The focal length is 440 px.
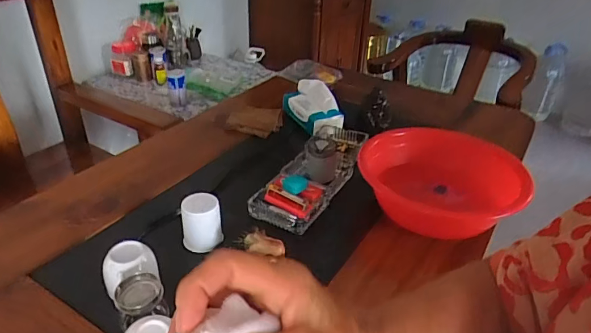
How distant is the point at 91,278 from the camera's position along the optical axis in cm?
67.2

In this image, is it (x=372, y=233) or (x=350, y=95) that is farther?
(x=350, y=95)

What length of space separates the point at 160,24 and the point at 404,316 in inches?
71.83

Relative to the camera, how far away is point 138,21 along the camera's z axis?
1806mm

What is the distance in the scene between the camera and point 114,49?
1.747 m

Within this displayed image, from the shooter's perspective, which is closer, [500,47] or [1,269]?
[1,269]

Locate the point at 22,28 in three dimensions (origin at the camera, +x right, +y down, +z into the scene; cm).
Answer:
(-87.3, -44.3, 141.0)

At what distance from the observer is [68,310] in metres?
0.618

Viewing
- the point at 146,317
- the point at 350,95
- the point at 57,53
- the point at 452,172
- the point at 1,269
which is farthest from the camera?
the point at 57,53

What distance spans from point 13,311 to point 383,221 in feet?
1.909

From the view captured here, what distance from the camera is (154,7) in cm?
177.2

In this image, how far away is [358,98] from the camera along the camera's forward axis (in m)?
1.242

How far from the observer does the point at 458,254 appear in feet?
2.506

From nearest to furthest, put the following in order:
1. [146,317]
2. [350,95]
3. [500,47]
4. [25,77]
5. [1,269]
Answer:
[146,317], [1,269], [350,95], [25,77], [500,47]

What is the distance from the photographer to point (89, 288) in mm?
658

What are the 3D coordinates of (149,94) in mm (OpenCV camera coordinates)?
(-552, -273, 1664)

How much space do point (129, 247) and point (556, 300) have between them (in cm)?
55.3

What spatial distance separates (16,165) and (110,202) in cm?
77.7

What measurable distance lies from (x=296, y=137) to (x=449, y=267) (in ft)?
1.609

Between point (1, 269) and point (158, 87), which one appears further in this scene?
point (158, 87)

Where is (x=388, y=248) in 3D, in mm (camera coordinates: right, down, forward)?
(157, 138, 742)

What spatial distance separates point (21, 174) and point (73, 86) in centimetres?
33.2

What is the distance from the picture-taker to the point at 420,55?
2745 mm
